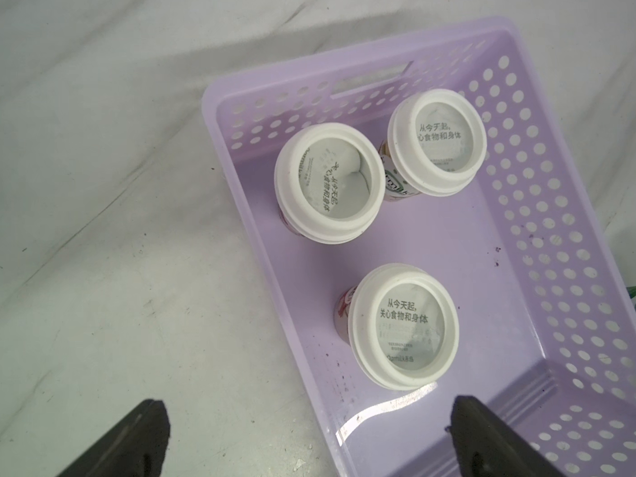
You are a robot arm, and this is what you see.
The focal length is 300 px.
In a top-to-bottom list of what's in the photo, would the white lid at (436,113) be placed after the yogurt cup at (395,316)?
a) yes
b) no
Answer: b) no
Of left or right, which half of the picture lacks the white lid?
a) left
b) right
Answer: a) left
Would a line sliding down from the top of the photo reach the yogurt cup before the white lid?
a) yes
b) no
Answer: b) no
